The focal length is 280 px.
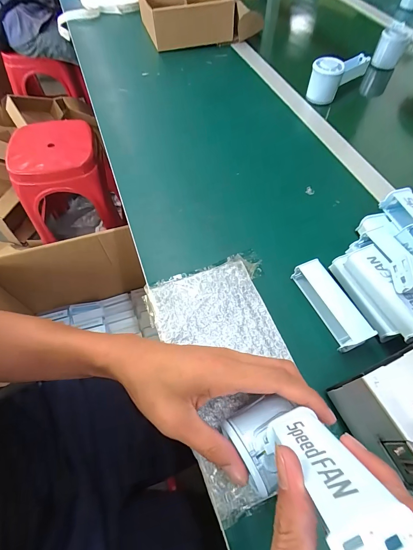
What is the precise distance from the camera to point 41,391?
409 millimetres

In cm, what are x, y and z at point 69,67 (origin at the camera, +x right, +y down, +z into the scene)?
(-61.3, -92.6, 128.4)

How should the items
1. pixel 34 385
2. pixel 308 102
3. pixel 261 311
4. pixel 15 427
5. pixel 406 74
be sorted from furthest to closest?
pixel 406 74 > pixel 308 102 > pixel 34 385 > pixel 15 427 > pixel 261 311

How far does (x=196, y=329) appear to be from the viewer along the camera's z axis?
30.2cm

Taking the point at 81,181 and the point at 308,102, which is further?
the point at 81,181

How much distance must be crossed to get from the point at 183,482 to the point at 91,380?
23.2cm

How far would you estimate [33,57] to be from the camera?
1.255 m

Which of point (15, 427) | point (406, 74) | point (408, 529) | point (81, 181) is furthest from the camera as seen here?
point (406, 74)

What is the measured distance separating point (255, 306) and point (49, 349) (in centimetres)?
21.7

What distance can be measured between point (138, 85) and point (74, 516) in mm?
743

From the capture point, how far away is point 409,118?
1387 mm

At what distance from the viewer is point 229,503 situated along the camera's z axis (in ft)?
0.738

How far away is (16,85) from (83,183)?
92.4 centimetres

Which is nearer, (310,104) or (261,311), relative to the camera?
(261,311)

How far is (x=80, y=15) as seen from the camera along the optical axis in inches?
28.99

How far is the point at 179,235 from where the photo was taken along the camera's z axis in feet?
3.175

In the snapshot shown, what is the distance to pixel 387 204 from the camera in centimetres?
35.6

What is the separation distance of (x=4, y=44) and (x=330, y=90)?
1.436 metres

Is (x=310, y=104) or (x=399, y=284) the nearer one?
(x=399, y=284)

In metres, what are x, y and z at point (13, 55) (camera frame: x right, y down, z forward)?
(-0.825, -0.939, 1.232)

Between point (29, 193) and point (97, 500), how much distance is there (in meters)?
0.902

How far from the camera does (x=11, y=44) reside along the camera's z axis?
1.219m

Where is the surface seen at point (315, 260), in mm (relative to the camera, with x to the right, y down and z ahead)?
(126, -16, 323)
